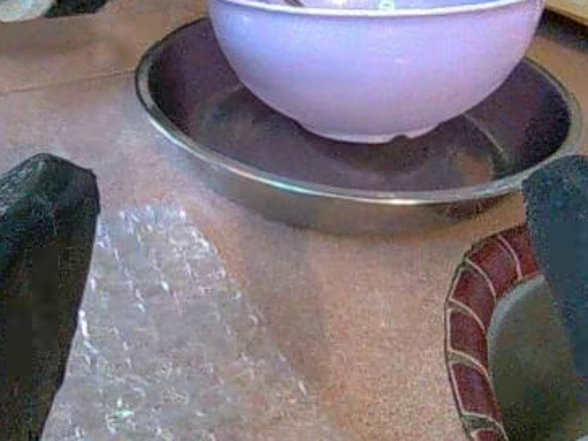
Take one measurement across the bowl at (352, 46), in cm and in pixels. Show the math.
Actual span: about 11.7 cm
Edges: (220, 46), (529, 46)
Span in the image = 529 - 220 = 309 px
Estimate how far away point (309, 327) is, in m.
0.194
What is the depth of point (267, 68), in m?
0.243
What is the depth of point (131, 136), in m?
0.284
